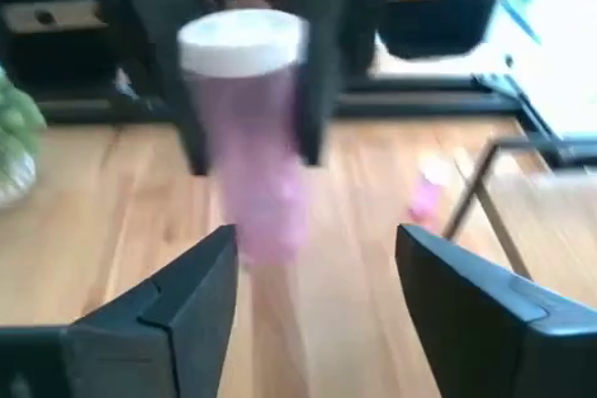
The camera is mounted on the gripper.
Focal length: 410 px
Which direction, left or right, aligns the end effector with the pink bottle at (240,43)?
Left
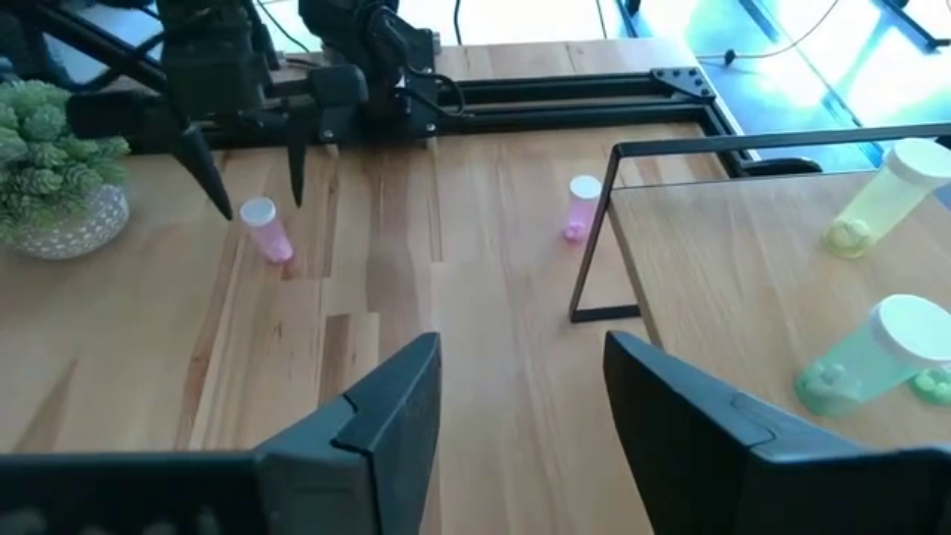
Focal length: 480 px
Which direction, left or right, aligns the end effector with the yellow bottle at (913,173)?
Right
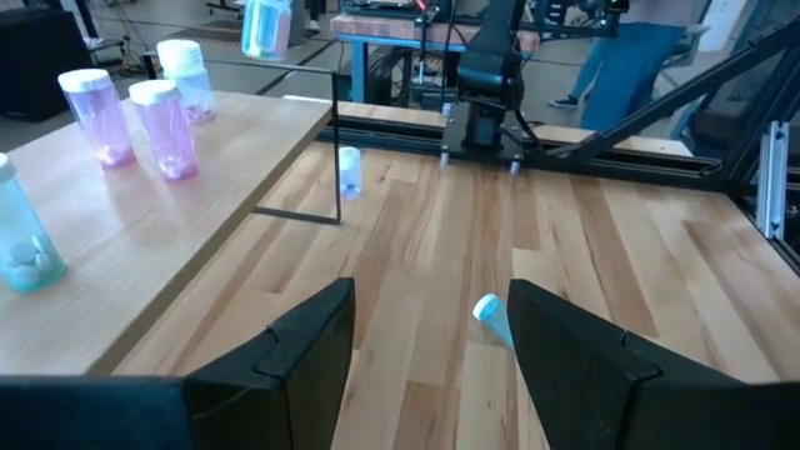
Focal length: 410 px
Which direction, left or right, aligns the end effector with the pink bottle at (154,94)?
Left
